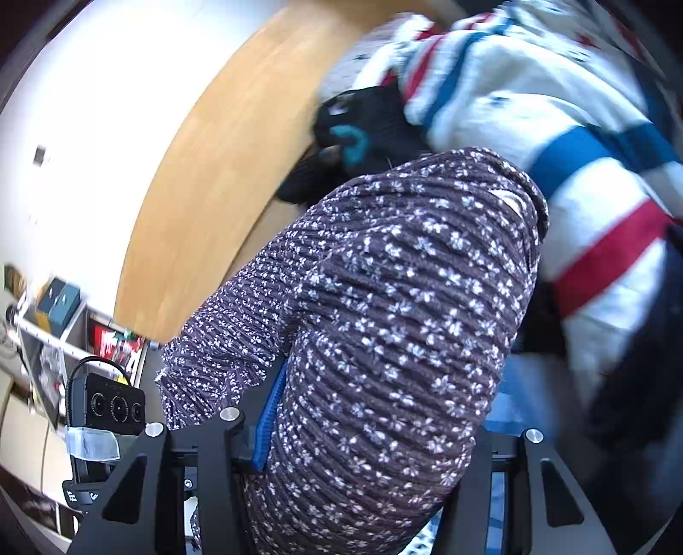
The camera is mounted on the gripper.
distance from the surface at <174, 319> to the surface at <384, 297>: 1091 mm
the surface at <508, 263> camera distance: 65 mm
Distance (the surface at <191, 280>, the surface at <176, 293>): 90 mm
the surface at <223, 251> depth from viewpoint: 819 mm
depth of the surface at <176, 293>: 845 mm
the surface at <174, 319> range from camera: 906 mm
